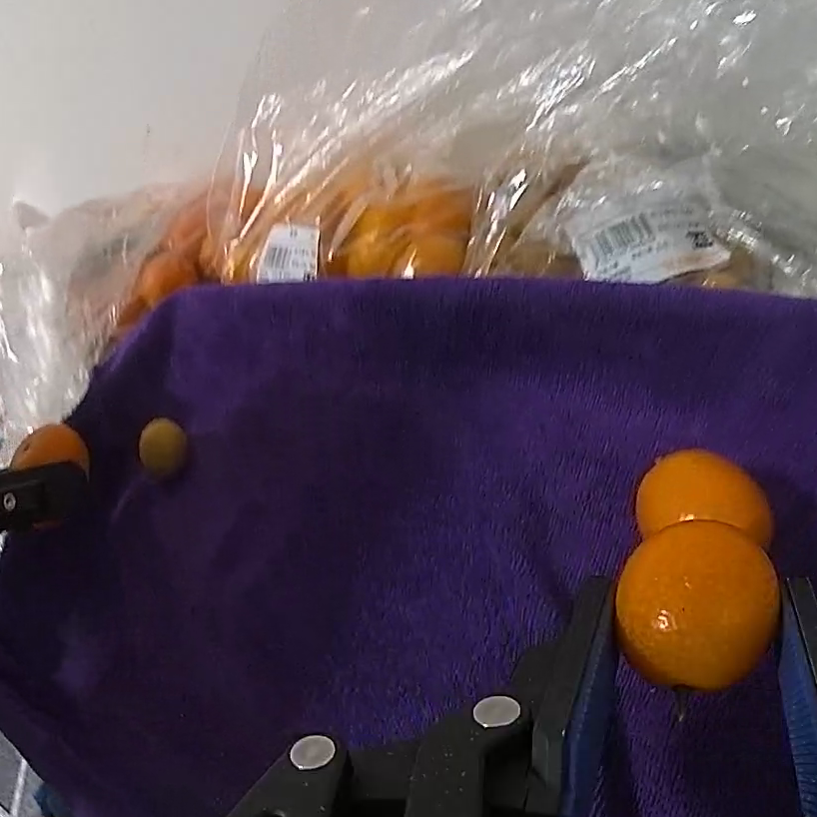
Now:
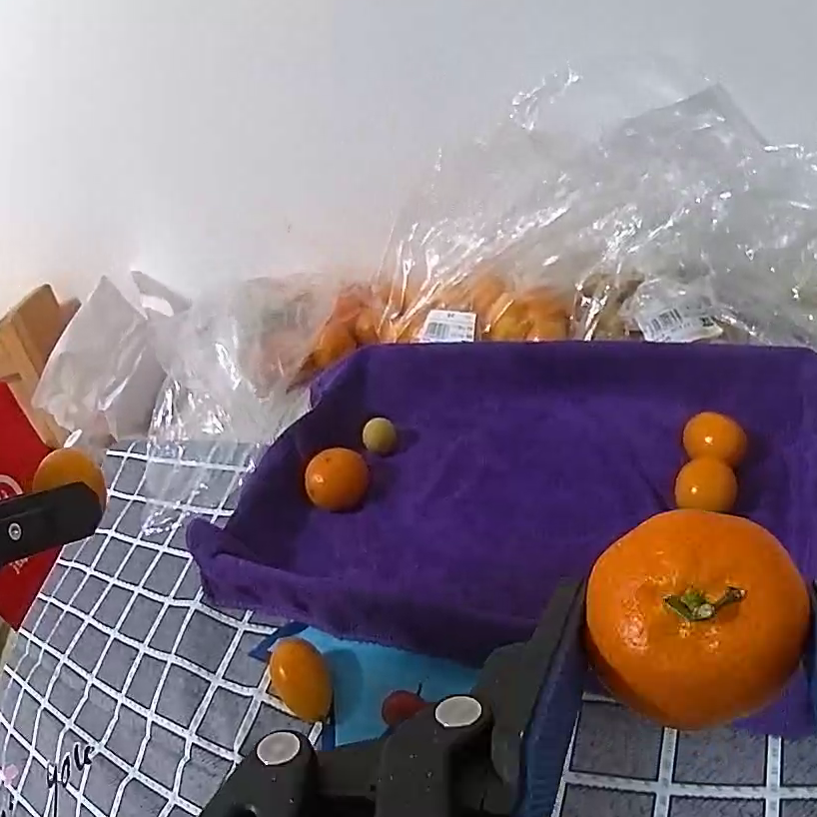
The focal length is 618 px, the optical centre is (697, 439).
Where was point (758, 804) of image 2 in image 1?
out of view
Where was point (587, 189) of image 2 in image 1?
[514, 22]
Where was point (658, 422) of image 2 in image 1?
[595, 450]
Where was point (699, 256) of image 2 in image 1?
[693, 122]
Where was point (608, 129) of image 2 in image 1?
out of view
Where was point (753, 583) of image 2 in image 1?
moved
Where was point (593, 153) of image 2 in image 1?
out of view
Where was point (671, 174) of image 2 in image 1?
out of view
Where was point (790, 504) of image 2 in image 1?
out of view
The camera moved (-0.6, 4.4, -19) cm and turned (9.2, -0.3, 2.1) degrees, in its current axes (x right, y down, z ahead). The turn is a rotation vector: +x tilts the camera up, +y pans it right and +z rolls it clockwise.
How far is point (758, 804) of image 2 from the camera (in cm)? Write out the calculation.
Same point in image 1: out of view, so can't triangulate
Depth by eye ≈ 20.8 cm
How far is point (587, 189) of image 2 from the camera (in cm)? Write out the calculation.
Same point in image 1: (514, 22)
Lens distortion: too large to triangulate
Depth by eye ≈ 44.1 cm
